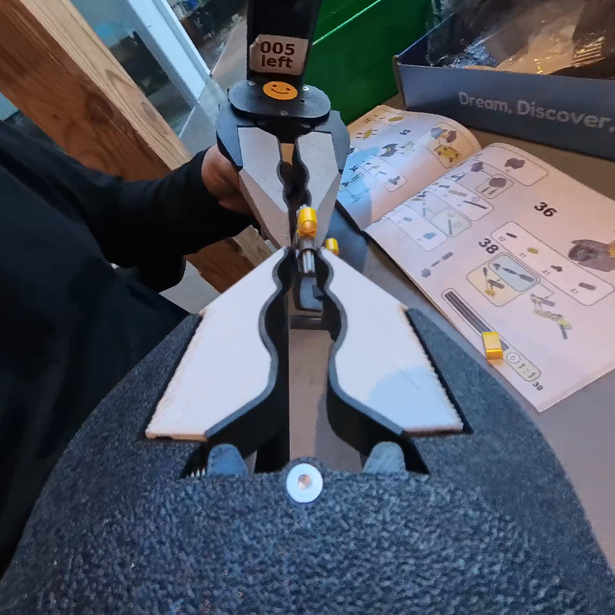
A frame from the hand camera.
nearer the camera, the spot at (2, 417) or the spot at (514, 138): the spot at (2, 417)
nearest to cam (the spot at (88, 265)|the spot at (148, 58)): the spot at (88, 265)
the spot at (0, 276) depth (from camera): 0.203 m
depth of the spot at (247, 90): 0.213 m
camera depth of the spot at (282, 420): 0.219 m
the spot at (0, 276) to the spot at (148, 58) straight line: 4.904 m
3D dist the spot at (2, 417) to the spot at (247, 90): 0.257 m
